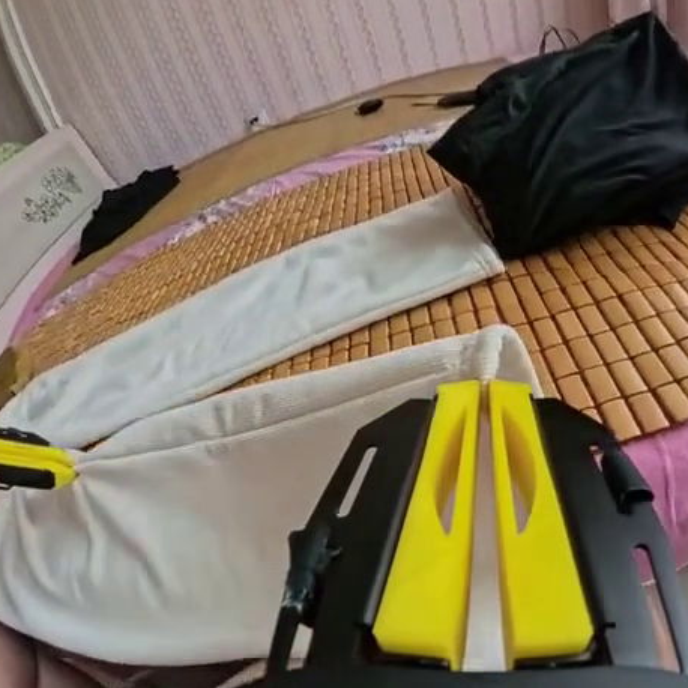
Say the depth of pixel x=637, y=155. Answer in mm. 391 mm
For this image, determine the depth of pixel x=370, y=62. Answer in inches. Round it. 72 in
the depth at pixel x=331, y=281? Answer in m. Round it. 0.62 m
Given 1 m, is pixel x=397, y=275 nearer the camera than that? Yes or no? Yes
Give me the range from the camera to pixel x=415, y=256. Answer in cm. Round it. 58 cm
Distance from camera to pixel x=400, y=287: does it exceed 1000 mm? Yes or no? No
